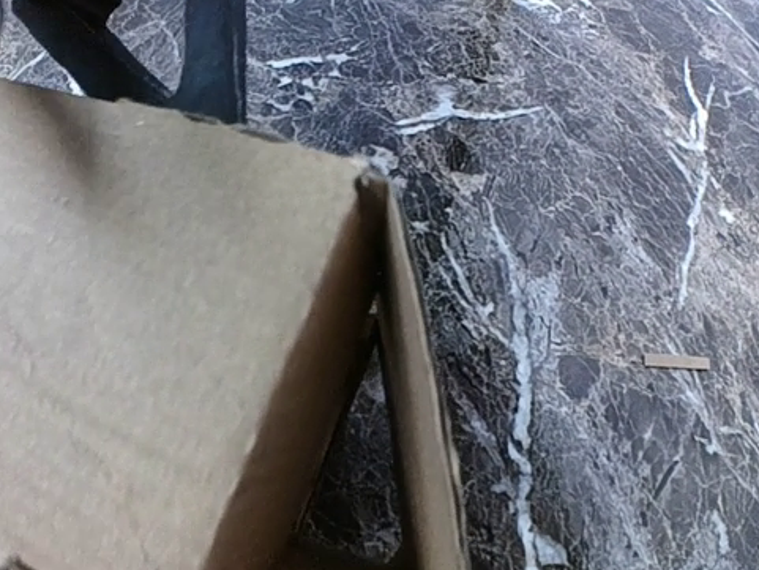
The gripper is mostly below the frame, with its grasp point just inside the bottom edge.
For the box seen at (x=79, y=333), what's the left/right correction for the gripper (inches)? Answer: The left/right displacement of the box seen at (x=79, y=333) relative to the tool tip is 1.1 inches to the left.
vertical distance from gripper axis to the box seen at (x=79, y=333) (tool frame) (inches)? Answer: Seen from the wrist camera, the box seen at (x=79, y=333) sits off the gripper axis vertically, at 2.1 inches up.
